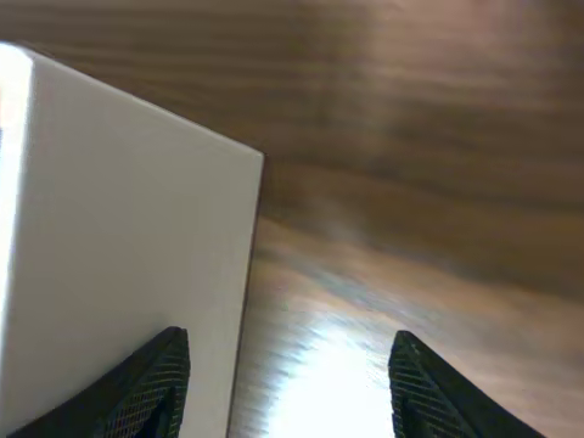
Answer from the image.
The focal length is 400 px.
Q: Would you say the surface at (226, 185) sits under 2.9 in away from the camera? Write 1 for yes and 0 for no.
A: 0
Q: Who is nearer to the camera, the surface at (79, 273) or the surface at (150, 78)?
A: surface at (79, 273)
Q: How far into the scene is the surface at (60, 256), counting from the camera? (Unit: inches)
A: 2.7
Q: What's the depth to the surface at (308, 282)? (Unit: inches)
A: 5.8
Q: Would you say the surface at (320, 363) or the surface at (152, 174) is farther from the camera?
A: surface at (320, 363)
